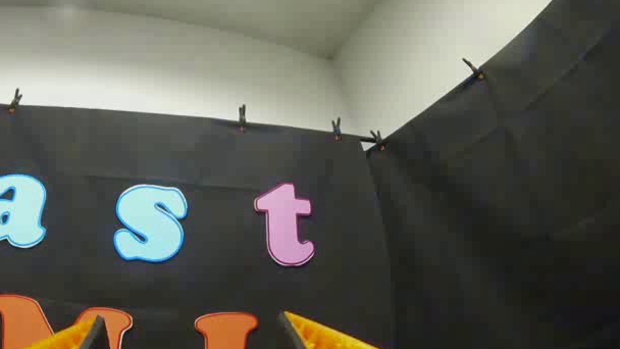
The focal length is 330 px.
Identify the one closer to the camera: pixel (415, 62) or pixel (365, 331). pixel (365, 331)
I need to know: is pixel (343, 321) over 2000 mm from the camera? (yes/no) no
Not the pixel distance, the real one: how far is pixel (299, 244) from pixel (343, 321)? 277 mm
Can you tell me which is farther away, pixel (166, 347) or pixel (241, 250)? pixel (241, 250)
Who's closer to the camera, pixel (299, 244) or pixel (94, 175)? pixel (94, 175)
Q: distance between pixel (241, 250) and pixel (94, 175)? 443 mm
